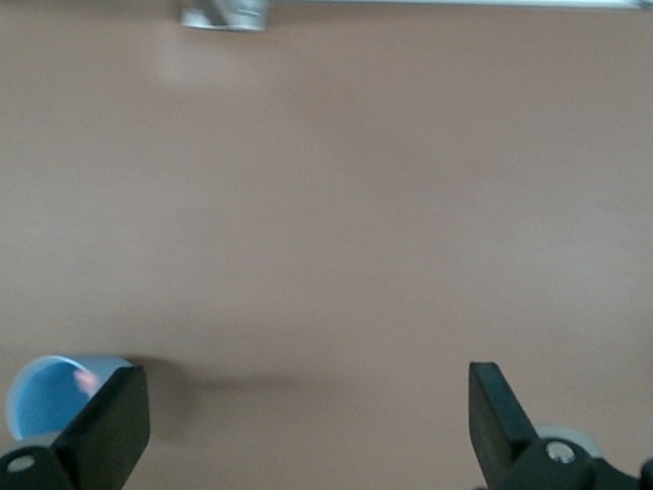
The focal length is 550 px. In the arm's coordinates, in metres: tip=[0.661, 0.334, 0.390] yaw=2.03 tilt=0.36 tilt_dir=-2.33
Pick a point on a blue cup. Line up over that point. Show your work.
Blue cup: at (51, 390)
Where the gripper would land: (382, 320)
Offset right in the picture: about -0.296 m
Offset up in the picture: about -0.057 m
Picture right, in the arm's axes = (cos(yaw), sin(yaw)) = (cos(2.03), sin(2.03)) = (-0.443, 0.896)
Picture up, in the arm's axes = (-sin(yaw), cos(yaw)) = (-0.896, -0.443)
Move = offset right * picture right + offset up * picture up = -0.296 * (-0.443, 0.896) + (-0.057) * (-0.896, -0.443) = (0.182, -0.240) m
Target = tip + move = (0.661, 0.334) + (0.182, -0.240) = (0.843, 0.094) m
Length of the move = sqrt(0.182^2 + (-0.240)^2) = 0.301 m
Lined up to begin with (within 0.02 m)? 0.301 >= 0.02, so no
